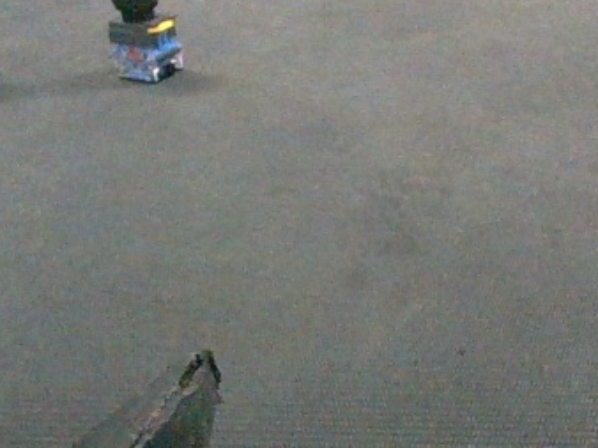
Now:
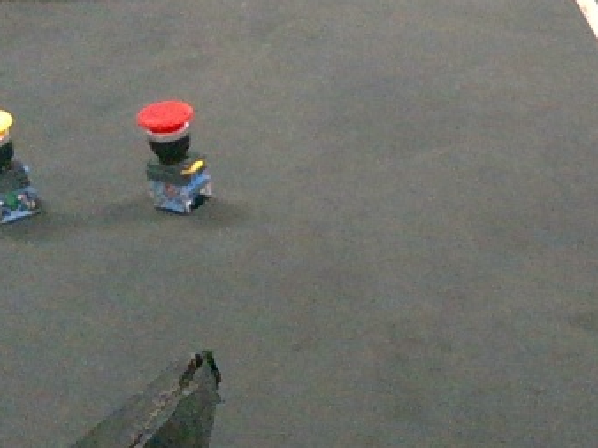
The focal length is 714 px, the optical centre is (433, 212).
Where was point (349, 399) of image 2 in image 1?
[331, 235]
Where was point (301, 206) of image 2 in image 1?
[283, 77]
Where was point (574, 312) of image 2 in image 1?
[594, 163]
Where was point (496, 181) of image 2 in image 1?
[501, 60]
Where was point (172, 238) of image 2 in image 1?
[135, 101]
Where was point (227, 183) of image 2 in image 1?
[201, 58]
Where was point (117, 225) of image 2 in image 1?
[74, 91]
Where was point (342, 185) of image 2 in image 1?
[330, 61]
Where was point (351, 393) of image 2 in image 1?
[333, 230]
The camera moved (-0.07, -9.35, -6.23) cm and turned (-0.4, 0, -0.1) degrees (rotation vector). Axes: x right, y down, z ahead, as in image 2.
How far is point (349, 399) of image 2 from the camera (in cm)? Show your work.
Match in image 1: (331, 235)
Lens distortion: small
Without the rotation = (331, 235) rotated by (0.4, 0, 0.1) degrees = (331, 230)
Parallax in y = 230 - 399 = -169 px
Pixels from centre = 230 - 212 = 18 px
Depth = (focal length × move down - pixels from centre × move ahead) / parallax = (714 × (-9.35) - 18 × (-6.23)) / (-169) = (-6675.9 - (-112.14)) / (-169) = -6563.76 / (-169) = 38.8 cm
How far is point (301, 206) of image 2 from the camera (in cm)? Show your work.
Match in image 1: (283, 77)
Lens distortion: small
Without the rotation = (283, 77) rotated by (0.4, 0, 0.1) degrees = (283, 72)
Parallax in y = 72 - 206 = -134 px
Pixels from centre = 72 - 212 = -140 px
Depth = (focal length × move down - pixels from centre × move ahead) / parallax = (714 × (-9.35) - (-140) × (-6.23)) / (-134) = (-6675.9 - 872.2) / (-134) = -7548.1 / (-134) = 56.3 cm
